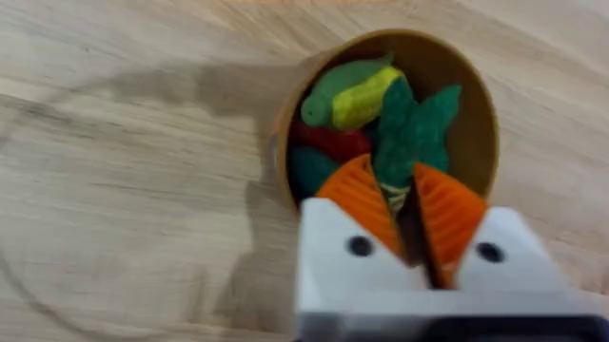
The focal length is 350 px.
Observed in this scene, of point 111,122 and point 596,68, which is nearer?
point 111,122

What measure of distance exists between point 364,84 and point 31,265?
9.97 inches

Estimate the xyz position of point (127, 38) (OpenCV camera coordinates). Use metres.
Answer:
(-0.125, -0.098, 0.250)

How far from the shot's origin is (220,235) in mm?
268

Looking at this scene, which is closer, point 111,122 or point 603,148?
point 111,122

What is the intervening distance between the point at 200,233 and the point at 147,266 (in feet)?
0.144

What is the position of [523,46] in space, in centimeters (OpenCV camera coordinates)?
(22.2, -12.8, 34.6)

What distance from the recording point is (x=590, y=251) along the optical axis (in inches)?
14.54

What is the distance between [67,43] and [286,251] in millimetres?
219

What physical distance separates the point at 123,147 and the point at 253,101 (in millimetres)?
101

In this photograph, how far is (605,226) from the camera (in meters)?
0.375

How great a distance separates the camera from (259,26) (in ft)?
0.903

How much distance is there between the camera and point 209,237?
26.6cm

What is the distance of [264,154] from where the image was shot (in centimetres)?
27.7

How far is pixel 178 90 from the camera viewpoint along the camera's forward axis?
0.851ft

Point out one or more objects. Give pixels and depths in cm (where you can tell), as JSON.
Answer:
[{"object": "red toy food", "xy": [328, 142], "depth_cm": 22.8}, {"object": "vegetable", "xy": [409, 134]}, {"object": "bucket", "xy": [476, 105]}]

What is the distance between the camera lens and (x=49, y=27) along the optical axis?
0.777 ft
